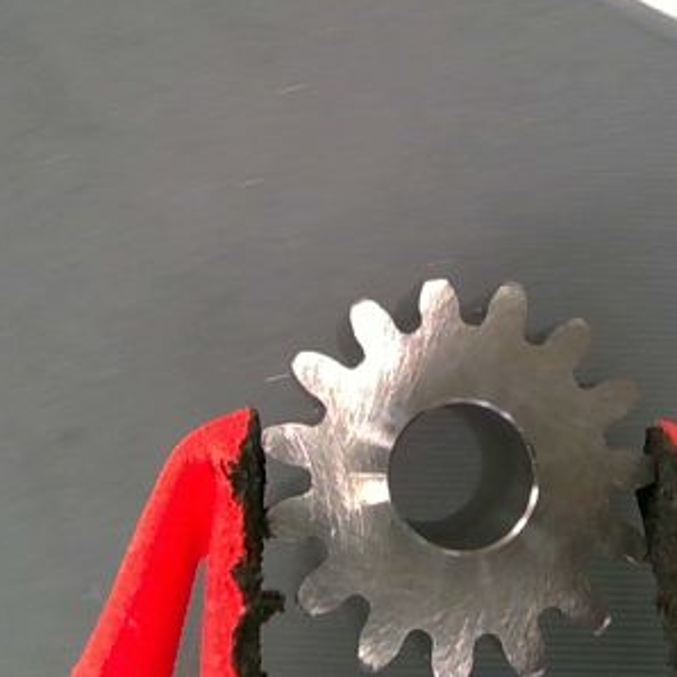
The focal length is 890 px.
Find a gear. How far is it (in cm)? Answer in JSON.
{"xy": [453, 589], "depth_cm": 8.9}
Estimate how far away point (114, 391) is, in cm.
13.9
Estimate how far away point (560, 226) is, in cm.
14.3
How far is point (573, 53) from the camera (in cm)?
14.8
